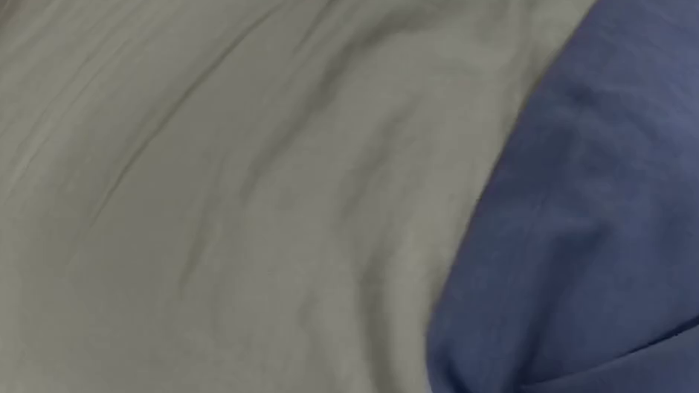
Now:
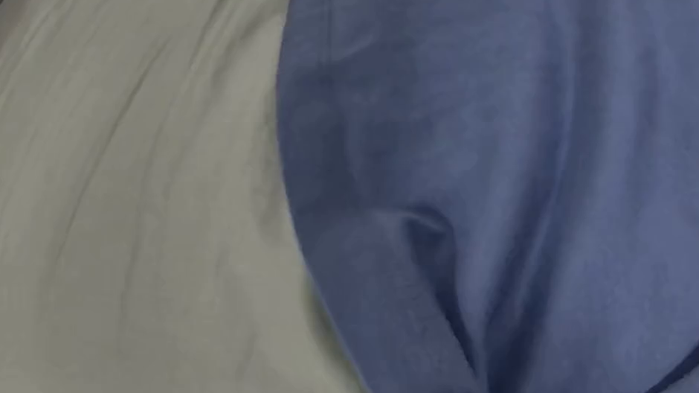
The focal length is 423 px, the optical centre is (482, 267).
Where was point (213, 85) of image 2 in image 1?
[321, 87]
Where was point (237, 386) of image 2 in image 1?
out of view
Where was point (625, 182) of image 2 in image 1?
out of view
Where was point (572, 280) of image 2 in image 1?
out of view
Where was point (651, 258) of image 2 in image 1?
out of view
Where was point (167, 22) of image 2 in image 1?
out of view
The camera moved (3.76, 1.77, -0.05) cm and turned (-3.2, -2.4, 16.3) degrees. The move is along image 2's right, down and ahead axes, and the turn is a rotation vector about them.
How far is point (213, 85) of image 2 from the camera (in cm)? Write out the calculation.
Same point in image 1: (321, 87)
Lens distortion: too large to triangulate
Estimated depth ~ 13.5 cm
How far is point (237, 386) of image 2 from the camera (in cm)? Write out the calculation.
Same point in image 1: out of view, so can't triangulate
Estimated depth ~ 10.8 cm
